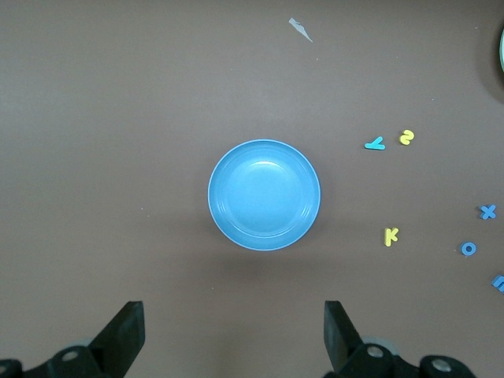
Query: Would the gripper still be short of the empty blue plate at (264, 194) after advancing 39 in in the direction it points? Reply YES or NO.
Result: NO
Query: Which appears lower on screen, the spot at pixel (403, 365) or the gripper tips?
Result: the spot at pixel (403, 365)
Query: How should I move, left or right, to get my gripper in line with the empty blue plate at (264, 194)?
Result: right
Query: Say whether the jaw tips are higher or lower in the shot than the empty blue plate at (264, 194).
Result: lower
